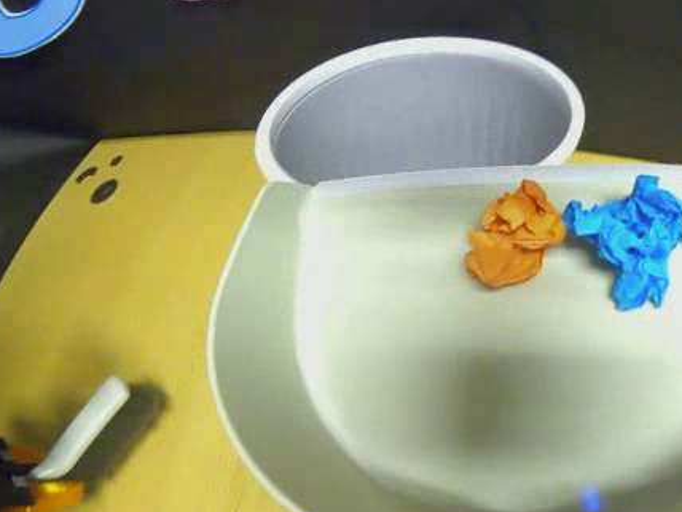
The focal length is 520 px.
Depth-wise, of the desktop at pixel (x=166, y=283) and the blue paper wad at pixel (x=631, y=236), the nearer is the blue paper wad.
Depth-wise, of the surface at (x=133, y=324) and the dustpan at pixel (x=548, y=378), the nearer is the dustpan at pixel (x=548, y=378).
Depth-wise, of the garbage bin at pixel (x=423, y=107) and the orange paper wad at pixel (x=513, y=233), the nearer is the orange paper wad.
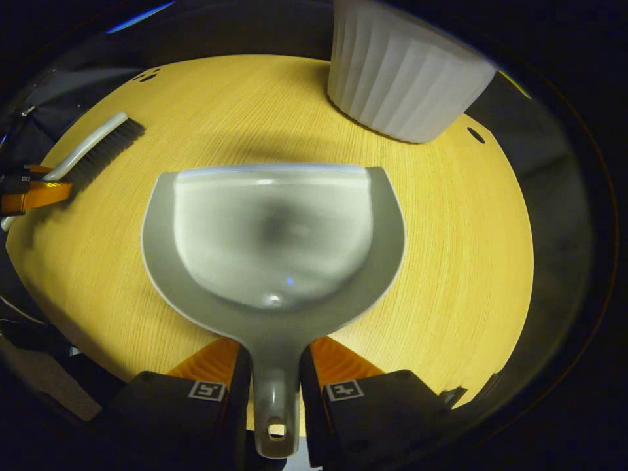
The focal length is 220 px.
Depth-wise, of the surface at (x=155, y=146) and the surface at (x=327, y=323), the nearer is the surface at (x=327, y=323).
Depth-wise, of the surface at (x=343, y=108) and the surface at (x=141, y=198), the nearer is the surface at (x=141, y=198).
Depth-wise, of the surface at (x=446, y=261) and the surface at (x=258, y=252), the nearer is the surface at (x=258, y=252).
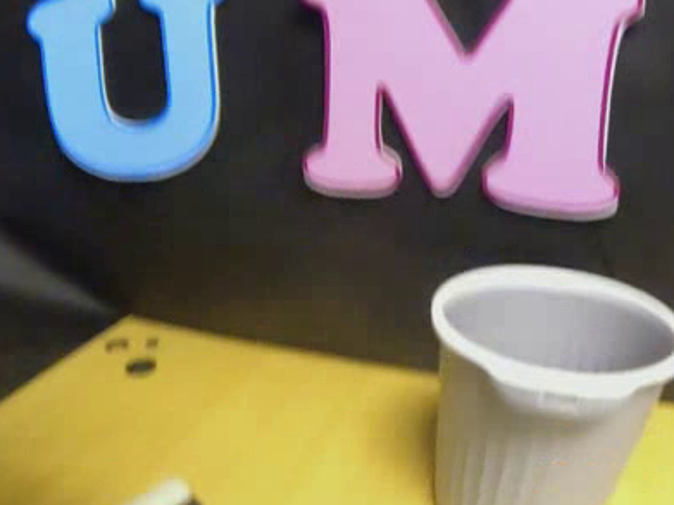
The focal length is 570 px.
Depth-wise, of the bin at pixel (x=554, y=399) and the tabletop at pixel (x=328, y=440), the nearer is the bin.
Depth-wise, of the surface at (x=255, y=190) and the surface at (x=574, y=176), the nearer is the surface at (x=574, y=176).
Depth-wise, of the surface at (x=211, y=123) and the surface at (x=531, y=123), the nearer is the surface at (x=531, y=123).
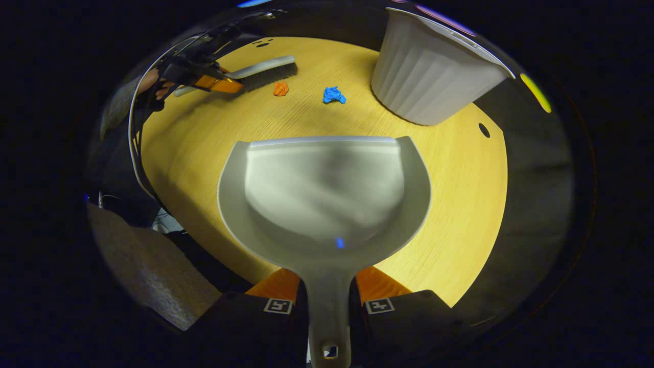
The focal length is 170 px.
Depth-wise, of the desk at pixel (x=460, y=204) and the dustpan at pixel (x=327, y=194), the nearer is the dustpan.
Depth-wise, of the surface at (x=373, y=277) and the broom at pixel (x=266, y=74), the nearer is the surface at (x=373, y=277).
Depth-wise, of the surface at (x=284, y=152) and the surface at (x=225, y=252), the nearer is the surface at (x=284, y=152).
